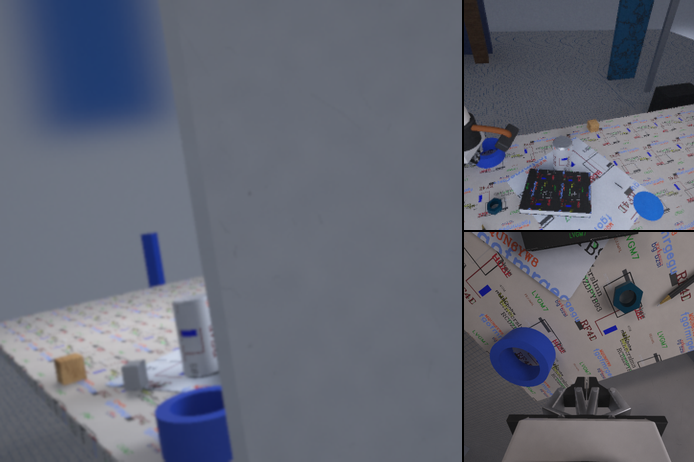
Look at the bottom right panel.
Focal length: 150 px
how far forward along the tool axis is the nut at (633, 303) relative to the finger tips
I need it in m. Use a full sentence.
The axial distance from the jaws to the nut at (633, 303) is 0.12 metres.

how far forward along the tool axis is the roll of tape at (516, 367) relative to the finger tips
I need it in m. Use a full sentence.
The axial distance from the jaws to the roll of tape at (516, 367) is 0.14 metres.

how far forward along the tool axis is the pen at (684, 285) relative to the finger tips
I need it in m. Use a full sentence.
The axial distance from the jaws to the pen at (684, 285) is 0.12 metres.

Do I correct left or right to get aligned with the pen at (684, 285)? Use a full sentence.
To reach the pen at (684, 285), the hand has to go right.

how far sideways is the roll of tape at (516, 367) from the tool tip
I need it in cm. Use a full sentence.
The TCP must translate sideways to align with the roll of tape at (516, 367), by 15 centimetres left.

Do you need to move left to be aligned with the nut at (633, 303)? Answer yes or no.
no

